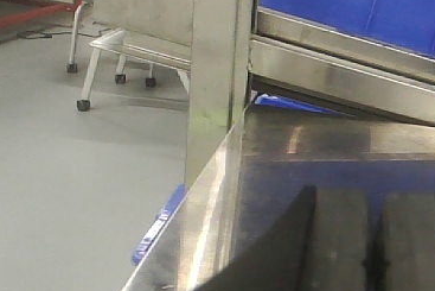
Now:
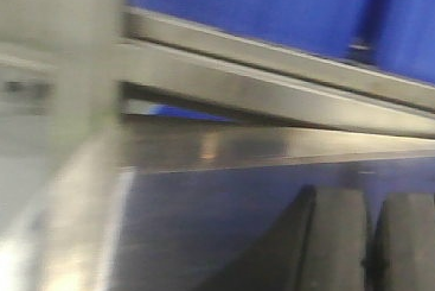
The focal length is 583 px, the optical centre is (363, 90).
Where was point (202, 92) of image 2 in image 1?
[319, 87]
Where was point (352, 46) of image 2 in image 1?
out of view
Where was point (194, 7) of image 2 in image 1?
[308, 8]
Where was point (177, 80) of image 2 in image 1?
[297, 75]
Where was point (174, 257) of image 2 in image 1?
hidden
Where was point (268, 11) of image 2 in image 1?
[376, 12]
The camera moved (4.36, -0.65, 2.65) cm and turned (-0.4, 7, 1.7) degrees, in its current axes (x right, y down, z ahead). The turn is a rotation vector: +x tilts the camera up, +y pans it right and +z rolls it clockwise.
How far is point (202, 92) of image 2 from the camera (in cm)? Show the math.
In image 1: (319, 87)
Lens distortion: small
Corrected for the turn = (319, 87) rotated by (0.4, -7, -1.7) degrees = (246, 85)
Shift in x = 246 - 202 = 44 px
Pixels from centre = 246 - 363 = -117 px
Depth = (focal length × move right - pixels from centre × move ahead) / shift = (583 × 4.36 - (-117) × 2.65) / 44 = (2541.88 - (-310.05)) / 44 = 2851.93 / 44 = 64.8 cm
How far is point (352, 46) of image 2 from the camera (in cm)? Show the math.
In image 1: out of view, so can't triangulate
Estimated depth ≈ 83.2 cm
